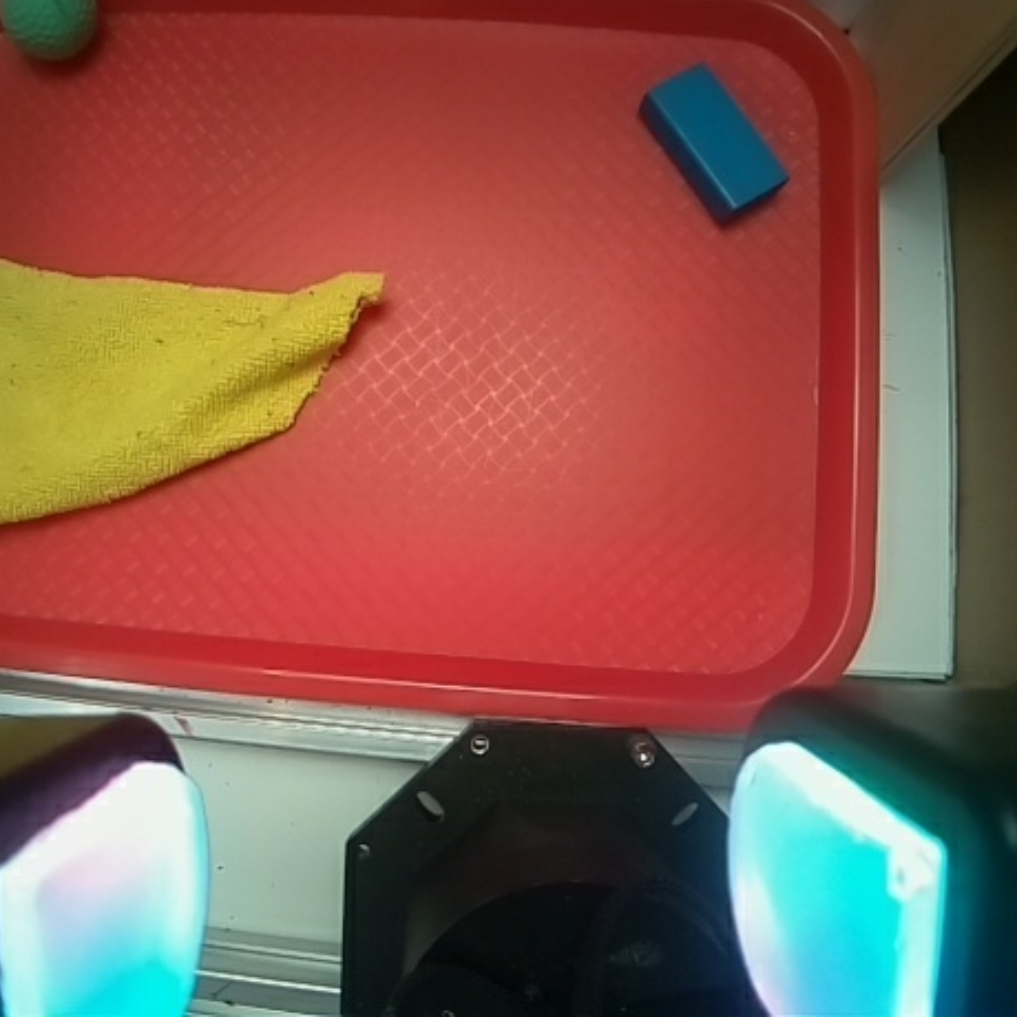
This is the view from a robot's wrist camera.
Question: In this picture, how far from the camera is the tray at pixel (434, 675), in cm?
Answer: ~31.4cm.

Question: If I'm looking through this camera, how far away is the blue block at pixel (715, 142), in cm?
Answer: ~33.2cm.

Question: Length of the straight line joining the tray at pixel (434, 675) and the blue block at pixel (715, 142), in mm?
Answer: ~276mm.

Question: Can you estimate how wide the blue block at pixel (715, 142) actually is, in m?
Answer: ~0.042m.

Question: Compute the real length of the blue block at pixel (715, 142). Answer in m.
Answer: ~0.073m.

